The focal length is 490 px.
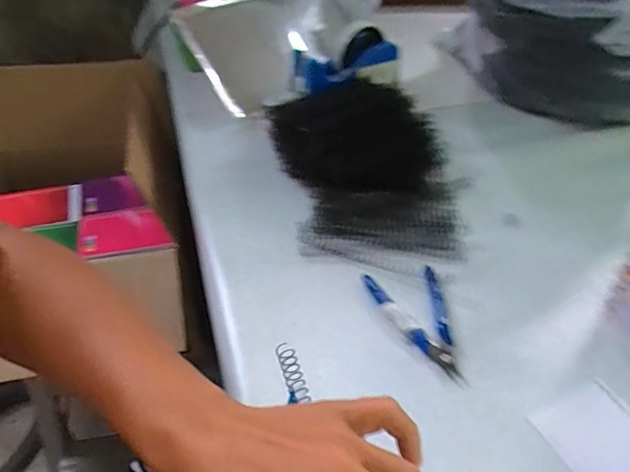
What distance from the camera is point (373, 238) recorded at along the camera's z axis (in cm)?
52.1

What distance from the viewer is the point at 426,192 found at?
55.4cm

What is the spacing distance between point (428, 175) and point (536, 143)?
0.20 m

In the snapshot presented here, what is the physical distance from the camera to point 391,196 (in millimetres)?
555

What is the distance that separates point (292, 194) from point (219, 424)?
361 millimetres

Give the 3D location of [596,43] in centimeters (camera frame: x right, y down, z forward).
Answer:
(32.4, -22.2, 56.2)

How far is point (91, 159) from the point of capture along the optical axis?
0.83m

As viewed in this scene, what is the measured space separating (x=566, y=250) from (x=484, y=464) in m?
0.26

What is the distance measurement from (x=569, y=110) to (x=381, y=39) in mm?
283

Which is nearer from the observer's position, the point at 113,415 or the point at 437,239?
the point at 113,415

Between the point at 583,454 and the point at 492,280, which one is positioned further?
the point at 492,280

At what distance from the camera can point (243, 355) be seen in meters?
0.43

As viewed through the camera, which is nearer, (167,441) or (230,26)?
(167,441)

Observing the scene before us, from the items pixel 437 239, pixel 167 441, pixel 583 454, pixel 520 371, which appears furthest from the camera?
pixel 437 239

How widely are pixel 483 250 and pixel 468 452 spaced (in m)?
0.22

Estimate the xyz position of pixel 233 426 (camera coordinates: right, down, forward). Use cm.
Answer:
(-3.8, 9.0, 23.0)

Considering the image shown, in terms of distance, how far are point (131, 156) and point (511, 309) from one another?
1.898ft

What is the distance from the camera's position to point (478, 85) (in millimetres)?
747

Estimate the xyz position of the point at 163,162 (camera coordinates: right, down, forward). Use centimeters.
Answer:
(-23.3, -11.3, 75.0)

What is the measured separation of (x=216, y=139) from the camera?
655mm

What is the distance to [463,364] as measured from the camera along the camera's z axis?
41.7 cm

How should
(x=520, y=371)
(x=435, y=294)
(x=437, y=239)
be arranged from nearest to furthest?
1. (x=520, y=371)
2. (x=435, y=294)
3. (x=437, y=239)

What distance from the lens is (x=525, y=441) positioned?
370mm
